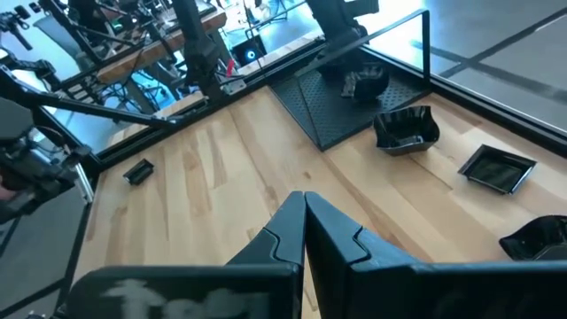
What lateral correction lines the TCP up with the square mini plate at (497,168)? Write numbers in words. Twenty-six centimetres right.
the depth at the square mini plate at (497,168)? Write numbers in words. Thirty-seven centimetres.
